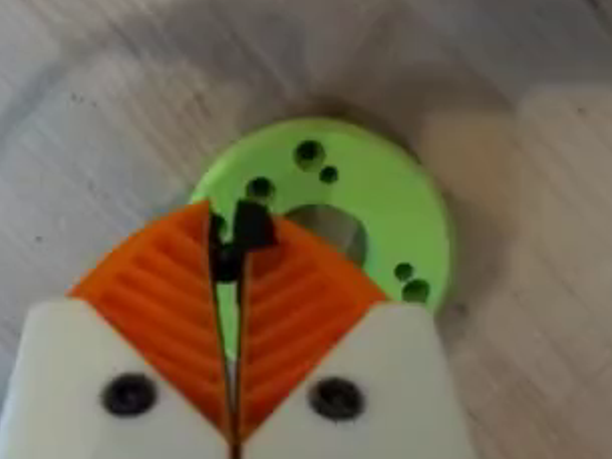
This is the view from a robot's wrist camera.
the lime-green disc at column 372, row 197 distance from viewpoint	238 mm
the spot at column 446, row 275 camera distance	246 mm
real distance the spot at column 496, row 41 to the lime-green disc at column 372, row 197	70 mm
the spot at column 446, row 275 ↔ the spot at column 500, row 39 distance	82 mm
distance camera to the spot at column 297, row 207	249 mm
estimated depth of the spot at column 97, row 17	238 mm
